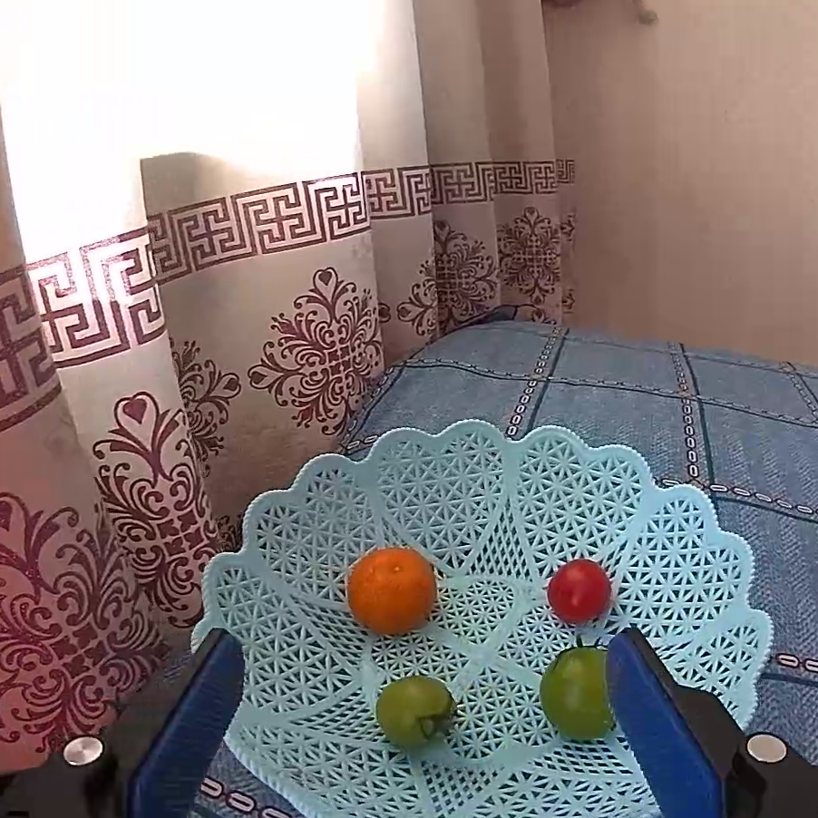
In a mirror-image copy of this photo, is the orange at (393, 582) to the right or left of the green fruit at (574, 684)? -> Right.
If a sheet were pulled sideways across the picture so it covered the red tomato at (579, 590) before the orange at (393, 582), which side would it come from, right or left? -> Right.
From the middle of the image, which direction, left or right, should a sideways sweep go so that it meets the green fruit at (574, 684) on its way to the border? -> Right.
